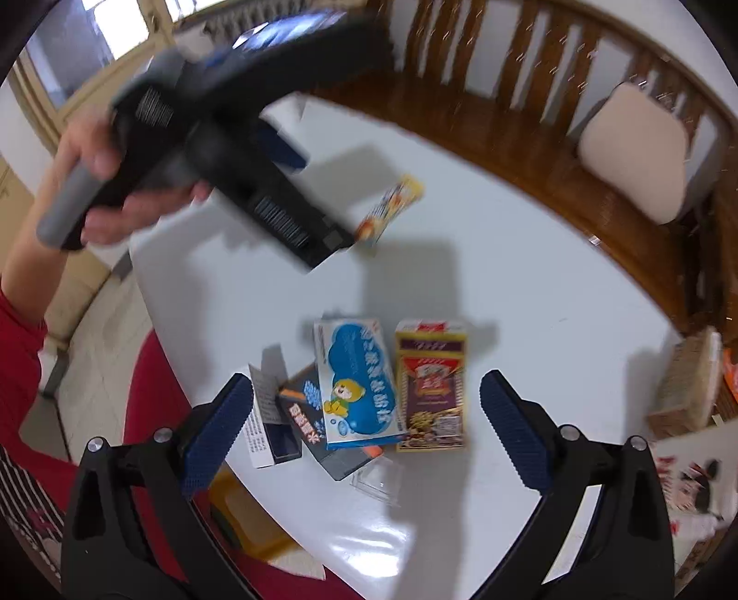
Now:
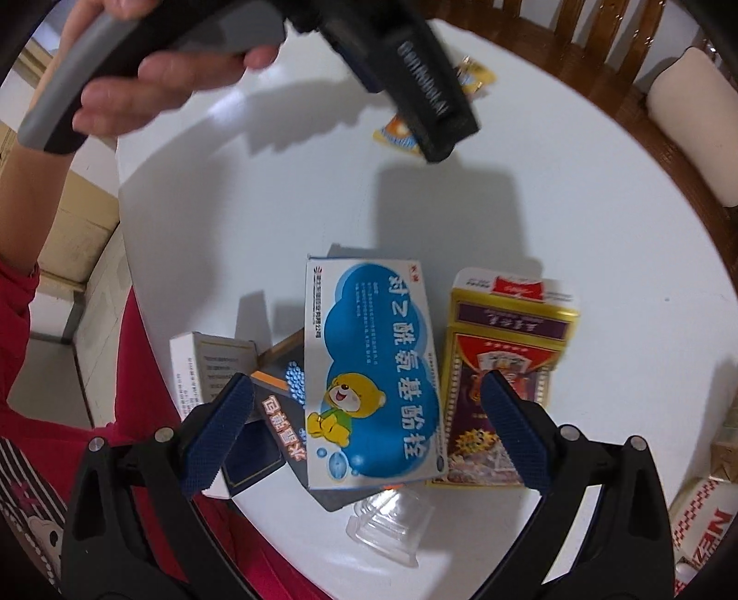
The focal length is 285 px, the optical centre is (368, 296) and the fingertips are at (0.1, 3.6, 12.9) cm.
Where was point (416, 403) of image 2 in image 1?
[382, 393]
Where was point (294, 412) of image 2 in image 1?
[310, 412]
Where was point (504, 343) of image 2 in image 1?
[430, 359]
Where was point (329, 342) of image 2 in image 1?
[331, 364]
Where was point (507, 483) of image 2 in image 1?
[449, 445]
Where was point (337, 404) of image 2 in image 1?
[339, 395]
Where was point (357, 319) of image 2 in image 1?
[345, 352]
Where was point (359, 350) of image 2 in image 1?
[348, 367]
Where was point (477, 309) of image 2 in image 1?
[410, 341]
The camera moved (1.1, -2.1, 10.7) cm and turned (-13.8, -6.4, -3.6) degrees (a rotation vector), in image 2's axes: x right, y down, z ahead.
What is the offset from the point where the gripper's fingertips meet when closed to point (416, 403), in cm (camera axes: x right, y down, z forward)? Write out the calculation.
Same point in image 1: (382, 393)
Lens distortion: small
Without the rotation = (382, 393) rotated by (13.8, 6.4, 3.6) degrees = (409, 323)
Shift in y = 323 - 403 = -80 px
Pixels from centre = 323 - 296 = 27 px
Depth = (focal length × move down - pixels from centre × move ahead) / shift = (285 × (-2.1) - 27 × 10.7) / (-80) = (-598.5 - 288.9) / (-80) = -887.4 / (-80) = 11.1 cm
Right of the camera ≈ 2.0 cm
Down from the camera ≈ 4.4 cm
Offset = (right, down, depth) - fingertips = (2.0, 4.4, 11.1) - (0.1, 3.6, 12.9) = (1.9, 0.8, -1.8) cm
Is that point where the fingertips would close? yes
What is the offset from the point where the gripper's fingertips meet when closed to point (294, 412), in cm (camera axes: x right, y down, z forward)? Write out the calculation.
Same point in image 1: (310, 412)
Lens distortion: small
Without the rotation = (310, 412) rotated by (13.8, 6.4, 3.6) degrees = (341, 334)
Shift in y = 334 - 412 = -78 px
Pixels from centre = 334 - 296 = 38 px
Depth = (focal length × move down - pixels from centre × move ahead) / shift = (285 × (-2.1) - 38 × 10.7) / (-78) = (-598.5 - 406.6) / (-78) = -1005.1 / (-78) = 12.9 cm
Right of the camera ≈ -3.7 cm
Down from the camera ≈ 5.7 cm
Offset = (right, down, depth) - fingertips = (-3.7, 5.7, 12.9) - (0.1, 3.6, 12.9) = (-3.8, 2.1, 0.0) cm
Is that point where the fingertips would close? no
